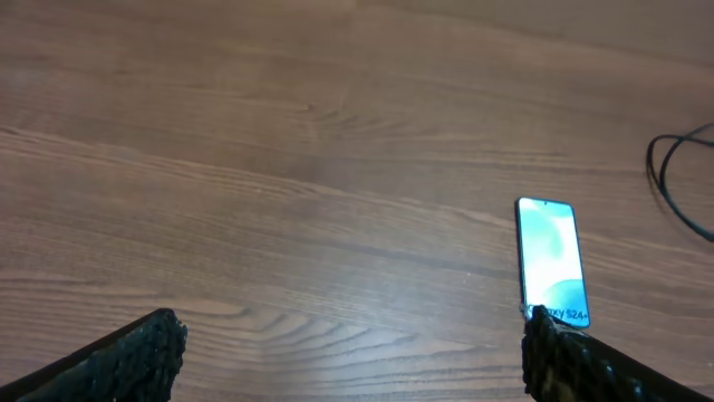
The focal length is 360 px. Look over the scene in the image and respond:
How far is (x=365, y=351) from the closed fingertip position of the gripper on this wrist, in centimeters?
31.3

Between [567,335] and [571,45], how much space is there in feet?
2.35

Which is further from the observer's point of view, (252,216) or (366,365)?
(252,216)

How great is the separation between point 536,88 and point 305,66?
36.8 cm

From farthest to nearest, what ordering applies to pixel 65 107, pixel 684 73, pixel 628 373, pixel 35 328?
pixel 684 73 > pixel 65 107 > pixel 35 328 > pixel 628 373

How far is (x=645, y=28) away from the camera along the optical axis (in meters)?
0.68

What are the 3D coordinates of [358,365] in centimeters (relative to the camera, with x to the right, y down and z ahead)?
(0.0, 17.0, 37.5)

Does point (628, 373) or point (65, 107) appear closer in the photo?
point (628, 373)

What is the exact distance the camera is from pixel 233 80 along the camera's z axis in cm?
52.3

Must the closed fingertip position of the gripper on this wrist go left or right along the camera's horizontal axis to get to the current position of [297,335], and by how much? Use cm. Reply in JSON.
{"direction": "left", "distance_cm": 6.3}

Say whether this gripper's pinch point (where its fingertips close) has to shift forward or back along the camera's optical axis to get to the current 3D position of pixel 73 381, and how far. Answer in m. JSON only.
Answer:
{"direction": "back", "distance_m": 0.033}

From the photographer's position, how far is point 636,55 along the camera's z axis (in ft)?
2.11

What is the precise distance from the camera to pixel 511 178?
0.50 m

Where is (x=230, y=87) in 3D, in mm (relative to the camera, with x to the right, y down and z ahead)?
(-183, -163, 517)

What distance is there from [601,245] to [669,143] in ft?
0.79

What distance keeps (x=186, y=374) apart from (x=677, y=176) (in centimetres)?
69.5

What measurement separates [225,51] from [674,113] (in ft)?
2.38

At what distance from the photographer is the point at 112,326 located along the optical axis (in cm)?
36.7

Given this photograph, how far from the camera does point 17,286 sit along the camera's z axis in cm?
37.5

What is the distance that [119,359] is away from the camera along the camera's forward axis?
7.3cm

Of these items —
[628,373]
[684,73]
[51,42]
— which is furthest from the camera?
[684,73]

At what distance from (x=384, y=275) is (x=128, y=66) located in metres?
0.47

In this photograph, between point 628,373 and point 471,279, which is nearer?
point 628,373

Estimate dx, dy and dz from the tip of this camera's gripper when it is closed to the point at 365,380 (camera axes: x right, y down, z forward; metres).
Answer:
(0.008, 0.149, 0.275)

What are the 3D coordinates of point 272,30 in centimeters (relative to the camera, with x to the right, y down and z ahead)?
(-13.6, -27.3, 57.5)

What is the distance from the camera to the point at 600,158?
529 mm

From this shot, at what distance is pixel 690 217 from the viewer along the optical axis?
498mm
